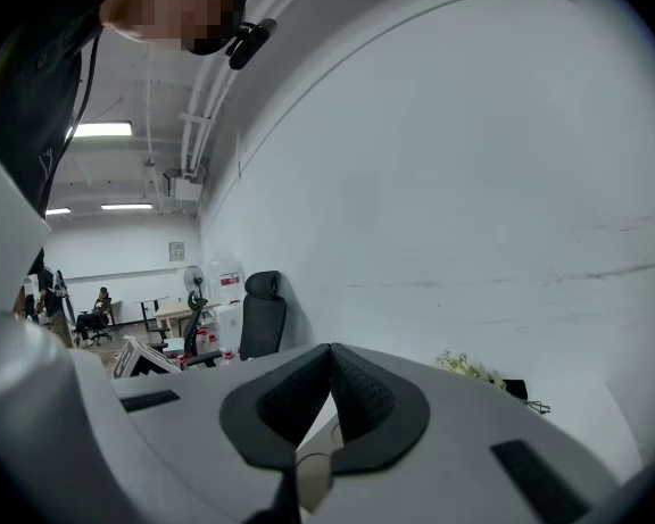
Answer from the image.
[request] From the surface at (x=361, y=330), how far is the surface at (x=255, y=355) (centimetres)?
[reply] 72.6
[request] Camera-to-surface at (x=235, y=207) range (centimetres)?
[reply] 162.7
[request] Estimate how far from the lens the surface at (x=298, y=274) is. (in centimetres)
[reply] 90.2
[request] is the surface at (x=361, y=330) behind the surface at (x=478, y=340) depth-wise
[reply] Yes
